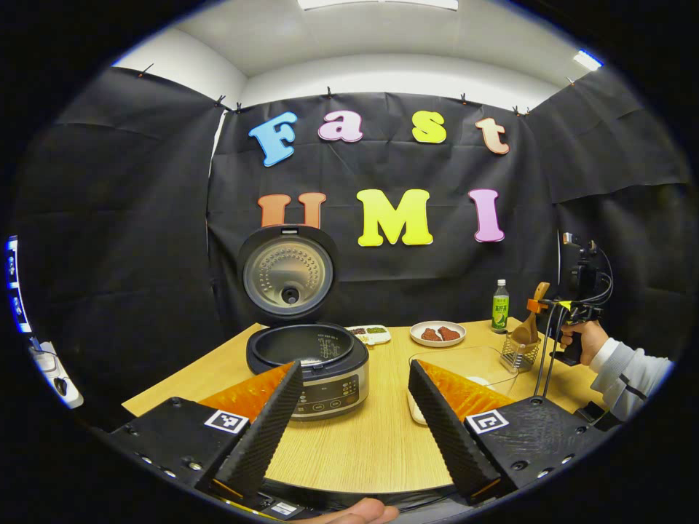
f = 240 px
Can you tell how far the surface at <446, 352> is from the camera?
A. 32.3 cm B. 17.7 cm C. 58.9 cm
C.
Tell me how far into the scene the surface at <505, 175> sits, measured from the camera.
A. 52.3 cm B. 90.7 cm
B.
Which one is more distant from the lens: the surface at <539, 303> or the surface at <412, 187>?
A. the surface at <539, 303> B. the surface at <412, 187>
B.
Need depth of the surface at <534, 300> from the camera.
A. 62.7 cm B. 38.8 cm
B.
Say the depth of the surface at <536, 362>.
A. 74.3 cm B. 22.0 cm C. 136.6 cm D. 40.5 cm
D.
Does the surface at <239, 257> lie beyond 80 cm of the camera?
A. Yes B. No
B.
